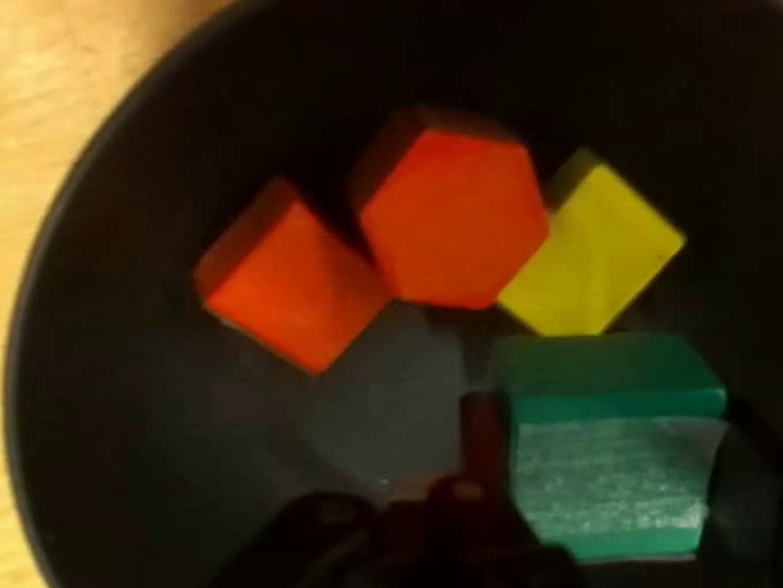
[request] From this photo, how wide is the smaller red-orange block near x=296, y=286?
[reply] approx. 33mm
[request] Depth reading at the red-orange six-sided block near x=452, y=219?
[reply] approx. 164mm
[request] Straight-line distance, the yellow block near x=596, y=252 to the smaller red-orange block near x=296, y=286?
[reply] approx. 64mm
